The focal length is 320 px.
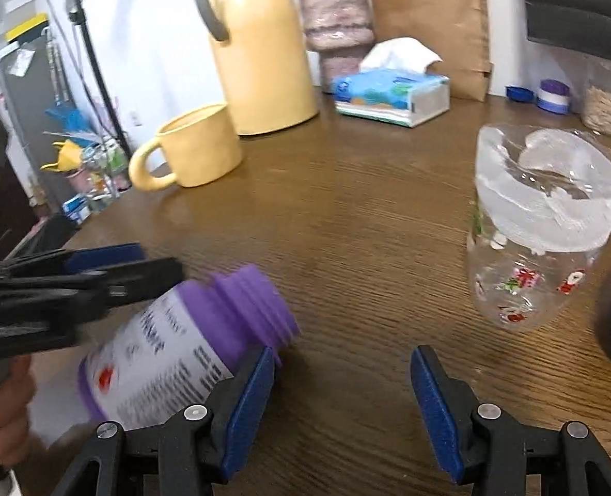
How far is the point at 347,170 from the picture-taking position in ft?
0.997

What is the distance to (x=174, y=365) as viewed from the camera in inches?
4.29

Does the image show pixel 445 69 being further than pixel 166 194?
Yes

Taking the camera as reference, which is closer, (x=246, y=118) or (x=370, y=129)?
(x=370, y=129)

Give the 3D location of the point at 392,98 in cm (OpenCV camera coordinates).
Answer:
(10.1, -18.4, 34.8)

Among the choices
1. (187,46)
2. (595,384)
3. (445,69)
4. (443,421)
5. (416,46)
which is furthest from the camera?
(187,46)

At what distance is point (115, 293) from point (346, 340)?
0.380 ft

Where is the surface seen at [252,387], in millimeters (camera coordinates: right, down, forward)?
(-17, 41, 88)

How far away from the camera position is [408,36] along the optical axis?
438mm

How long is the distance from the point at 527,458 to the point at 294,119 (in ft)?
1.501

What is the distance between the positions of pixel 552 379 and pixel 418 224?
14.1cm

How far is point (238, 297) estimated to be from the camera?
0.413 ft

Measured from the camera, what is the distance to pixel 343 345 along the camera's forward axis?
0.523 ft

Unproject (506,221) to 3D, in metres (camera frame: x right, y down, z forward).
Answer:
(0.075, -0.011, 0.102)

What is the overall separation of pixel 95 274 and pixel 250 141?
1.193ft

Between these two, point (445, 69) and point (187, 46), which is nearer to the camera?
point (445, 69)

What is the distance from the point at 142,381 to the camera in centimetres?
10.6

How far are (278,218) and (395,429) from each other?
0.191 metres

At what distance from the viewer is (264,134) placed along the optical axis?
1.475ft

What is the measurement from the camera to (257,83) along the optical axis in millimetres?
393

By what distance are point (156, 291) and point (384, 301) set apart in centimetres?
12.2

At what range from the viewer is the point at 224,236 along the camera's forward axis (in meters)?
0.264

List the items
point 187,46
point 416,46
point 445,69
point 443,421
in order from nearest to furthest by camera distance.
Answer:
point 443,421
point 416,46
point 445,69
point 187,46
